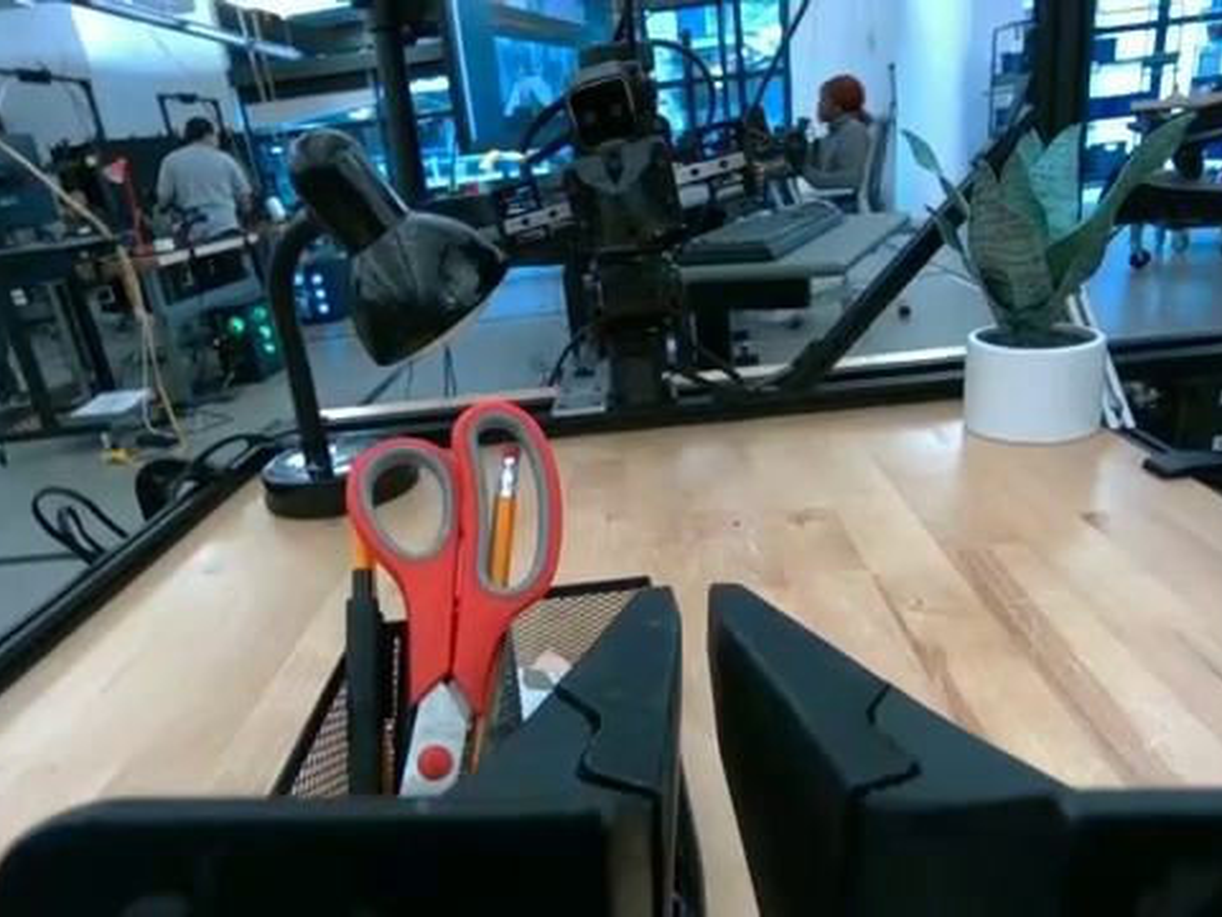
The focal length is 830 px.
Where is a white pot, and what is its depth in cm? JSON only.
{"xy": [1034, 385], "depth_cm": 60.9}
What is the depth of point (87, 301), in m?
3.927
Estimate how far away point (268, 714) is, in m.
0.415
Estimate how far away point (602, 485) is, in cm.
64.7
